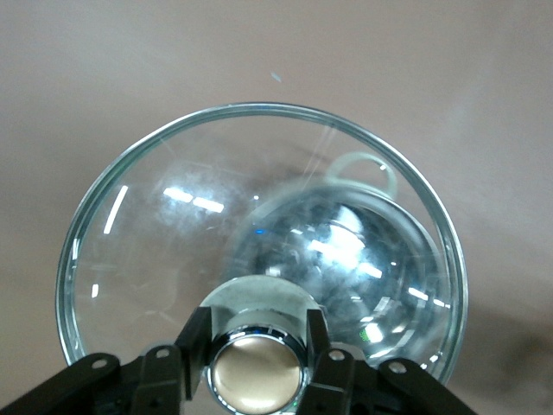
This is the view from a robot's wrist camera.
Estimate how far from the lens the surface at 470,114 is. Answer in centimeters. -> Approx. 45.2 cm
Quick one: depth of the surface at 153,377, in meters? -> Approx. 0.098 m
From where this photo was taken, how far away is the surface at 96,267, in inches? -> Approx. 13.8 in
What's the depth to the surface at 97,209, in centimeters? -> Approx. 21.9 cm
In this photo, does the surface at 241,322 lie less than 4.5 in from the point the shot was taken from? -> No
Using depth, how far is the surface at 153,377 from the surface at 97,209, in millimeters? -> Approx. 155 mm
